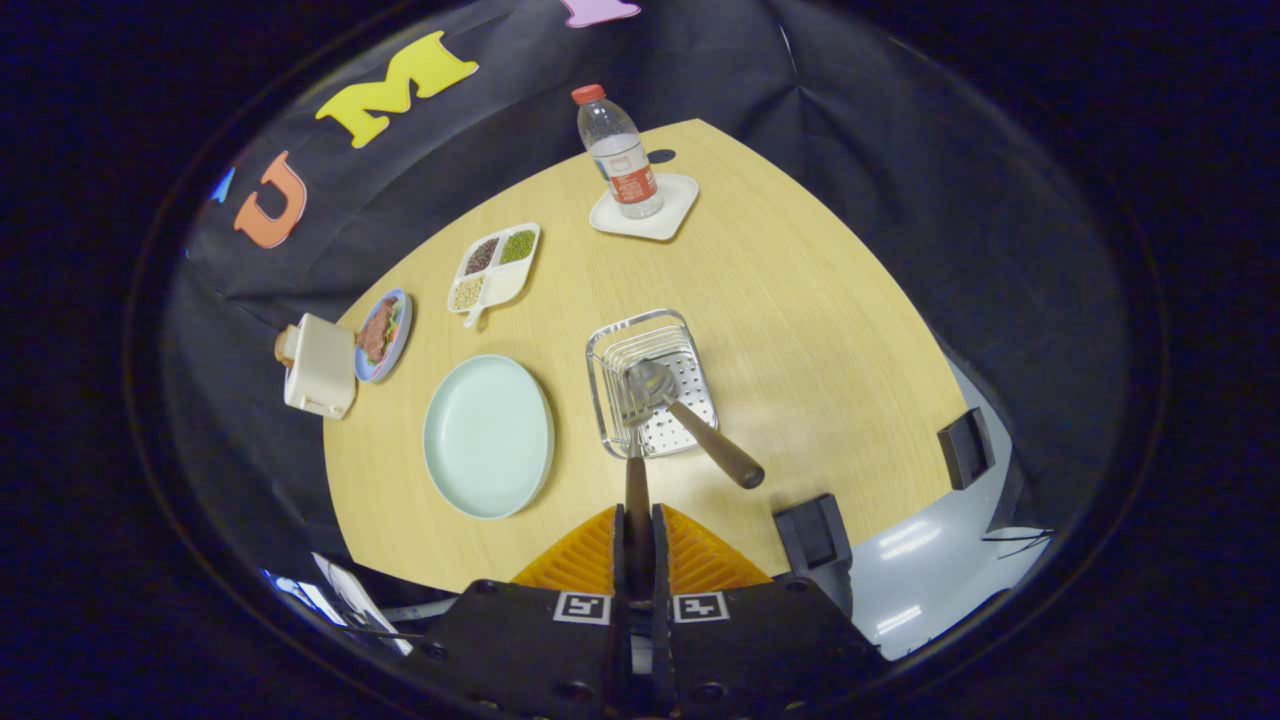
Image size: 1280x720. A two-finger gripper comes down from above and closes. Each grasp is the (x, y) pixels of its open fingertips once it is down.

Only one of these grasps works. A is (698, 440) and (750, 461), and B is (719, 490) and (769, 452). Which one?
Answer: B

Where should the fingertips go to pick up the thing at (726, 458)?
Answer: [[698, 469], [732, 425]]

